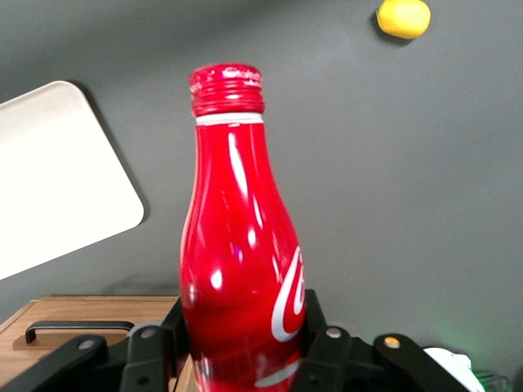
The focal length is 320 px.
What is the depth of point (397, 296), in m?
0.63
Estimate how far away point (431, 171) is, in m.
0.56
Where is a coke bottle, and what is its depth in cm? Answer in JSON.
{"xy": [239, 245], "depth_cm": 11.0}
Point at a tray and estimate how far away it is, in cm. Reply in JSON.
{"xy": [57, 180], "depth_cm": 53.9}
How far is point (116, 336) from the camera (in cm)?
48.9
